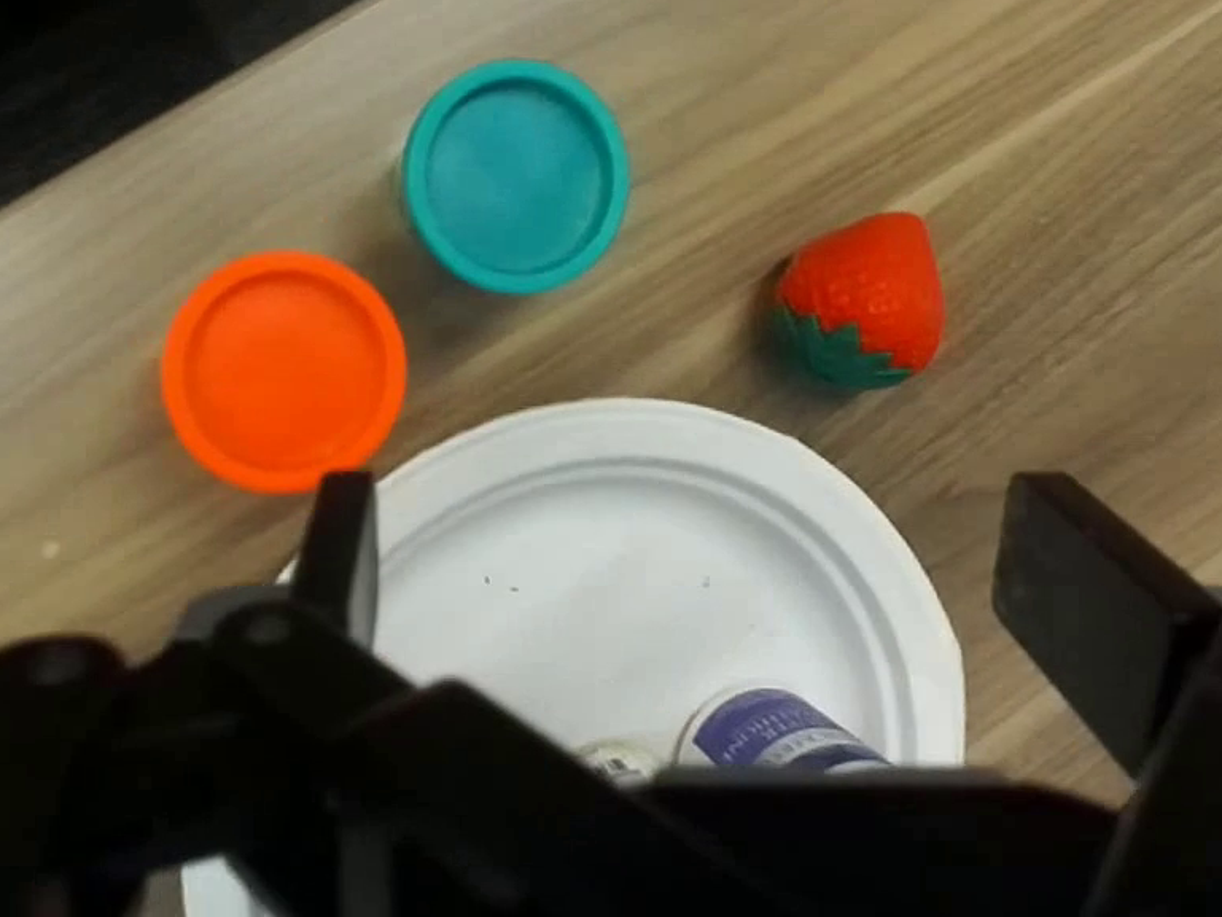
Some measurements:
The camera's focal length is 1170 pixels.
Reading this photo left to right like a line of text, which comes first, the strawberry at 860,285 or the orange lid?
1: the orange lid
2: the strawberry

1

To make the strawberry at 860,285 bump the orange lid by a sideways shove, should the shove go rightward or leftward, as the camera sees it?
1: rightward
2: leftward

2

